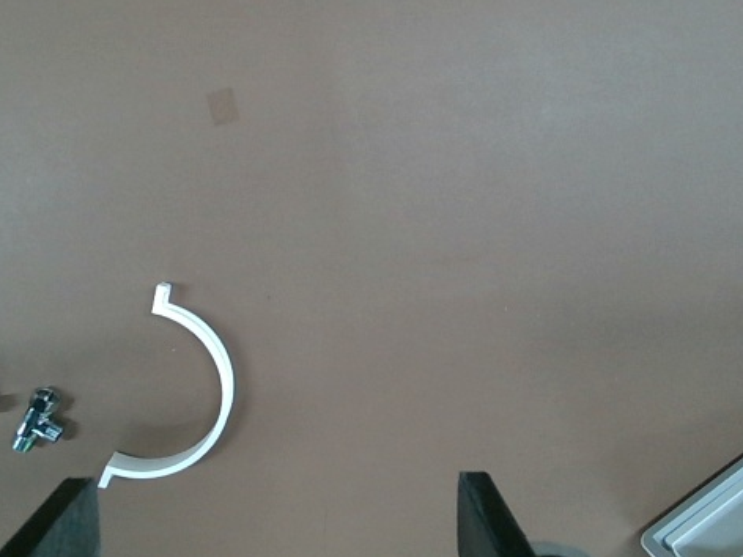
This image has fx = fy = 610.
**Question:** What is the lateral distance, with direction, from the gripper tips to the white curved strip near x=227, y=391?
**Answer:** 7 cm left

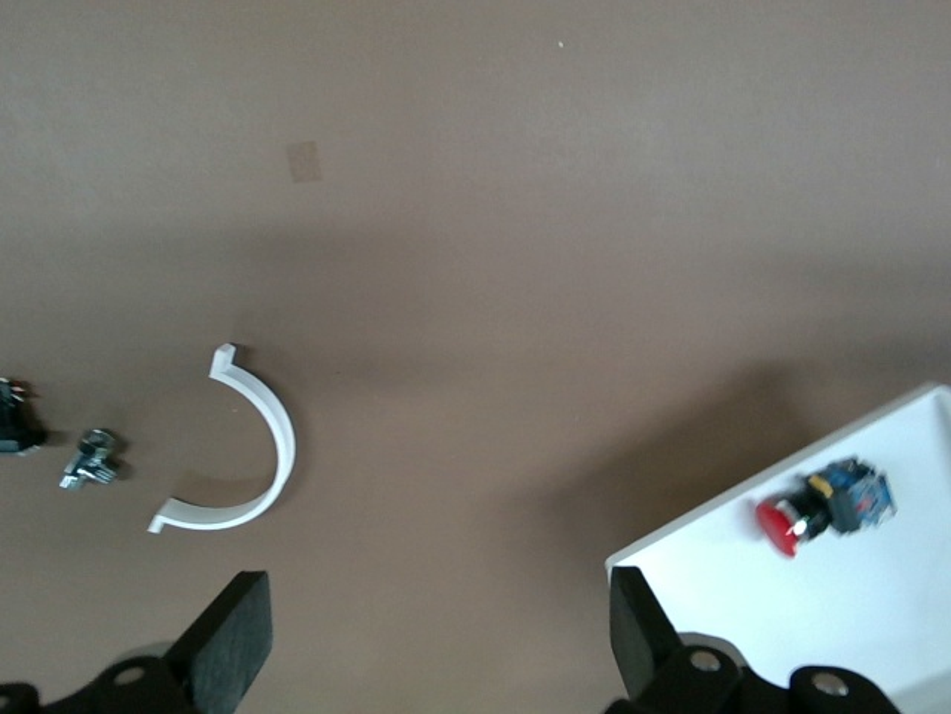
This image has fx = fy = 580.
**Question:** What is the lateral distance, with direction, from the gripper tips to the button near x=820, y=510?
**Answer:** 25 cm right

